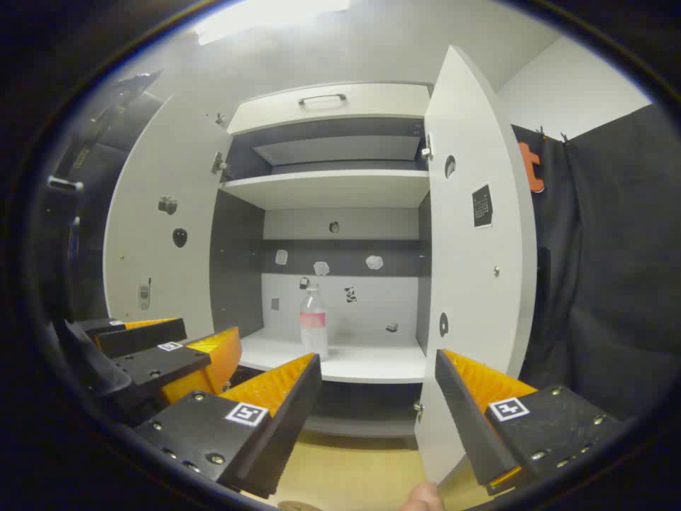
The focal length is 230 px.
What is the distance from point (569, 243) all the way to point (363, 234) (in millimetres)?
867

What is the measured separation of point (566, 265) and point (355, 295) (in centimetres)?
87.3

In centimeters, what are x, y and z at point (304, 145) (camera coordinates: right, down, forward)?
(-10.8, -33.7, 55.3)

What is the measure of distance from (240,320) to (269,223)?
0.349 meters

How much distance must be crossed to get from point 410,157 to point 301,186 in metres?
0.356

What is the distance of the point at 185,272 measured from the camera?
38.0 cm

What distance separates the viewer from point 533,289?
0.117 meters

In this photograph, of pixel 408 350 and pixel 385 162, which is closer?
pixel 408 350

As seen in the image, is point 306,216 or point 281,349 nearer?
point 281,349

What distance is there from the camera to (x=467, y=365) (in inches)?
4.03

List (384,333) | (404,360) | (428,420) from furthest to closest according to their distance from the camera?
(384,333) → (404,360) → (428,420)

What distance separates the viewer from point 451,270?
0.284m

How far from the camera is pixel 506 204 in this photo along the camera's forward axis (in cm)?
13.9

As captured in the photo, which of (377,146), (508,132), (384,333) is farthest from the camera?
(384,333)

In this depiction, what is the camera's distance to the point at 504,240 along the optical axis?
0.481 ft

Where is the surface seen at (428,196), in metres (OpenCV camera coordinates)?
(0.205, -0.161, 0.494)

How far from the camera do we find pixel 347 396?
60.8 centimetres

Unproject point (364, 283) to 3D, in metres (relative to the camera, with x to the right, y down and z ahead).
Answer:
(0.070, 0.095, 0.673)

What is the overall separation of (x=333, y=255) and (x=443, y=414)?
55.3cm

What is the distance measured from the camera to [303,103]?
0.419 m

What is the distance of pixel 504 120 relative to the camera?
12.5 cm

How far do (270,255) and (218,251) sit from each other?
9.10 inches

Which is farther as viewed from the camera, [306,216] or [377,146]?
[306,216]
